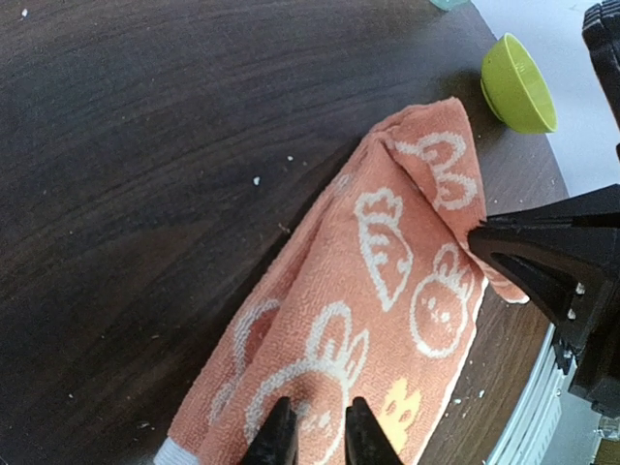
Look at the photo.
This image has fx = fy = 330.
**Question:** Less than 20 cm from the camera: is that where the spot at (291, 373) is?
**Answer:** yes

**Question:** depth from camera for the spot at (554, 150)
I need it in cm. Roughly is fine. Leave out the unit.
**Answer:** 43

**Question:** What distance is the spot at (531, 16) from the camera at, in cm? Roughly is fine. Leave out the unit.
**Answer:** 34

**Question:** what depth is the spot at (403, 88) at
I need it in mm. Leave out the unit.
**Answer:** 209

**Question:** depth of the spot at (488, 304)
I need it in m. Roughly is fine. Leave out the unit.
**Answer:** 0.22

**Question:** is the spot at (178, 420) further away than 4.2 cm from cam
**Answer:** yes

